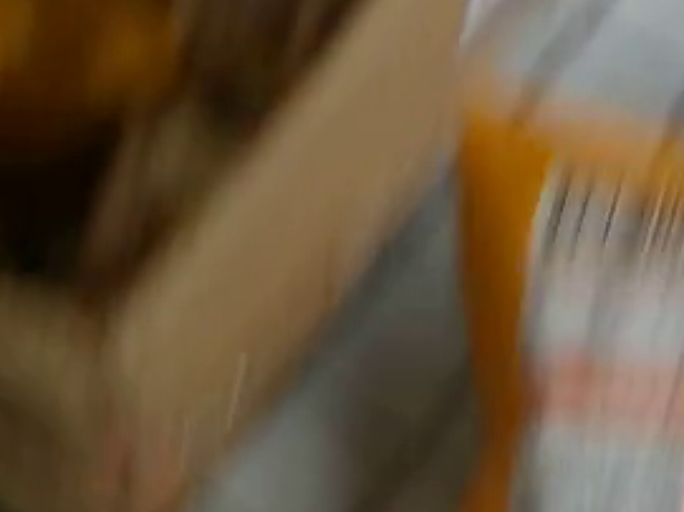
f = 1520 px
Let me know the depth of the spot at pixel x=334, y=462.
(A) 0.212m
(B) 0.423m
(B)
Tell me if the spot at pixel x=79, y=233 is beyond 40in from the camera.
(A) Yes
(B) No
(B)
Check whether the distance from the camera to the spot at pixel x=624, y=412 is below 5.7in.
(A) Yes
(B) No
(B)
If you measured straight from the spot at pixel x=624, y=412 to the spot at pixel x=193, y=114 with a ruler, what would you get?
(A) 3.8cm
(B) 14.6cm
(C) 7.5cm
(B)
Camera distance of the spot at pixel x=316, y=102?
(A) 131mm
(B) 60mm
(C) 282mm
(C)
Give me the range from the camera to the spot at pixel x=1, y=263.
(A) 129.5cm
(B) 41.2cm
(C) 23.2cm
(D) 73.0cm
(B)
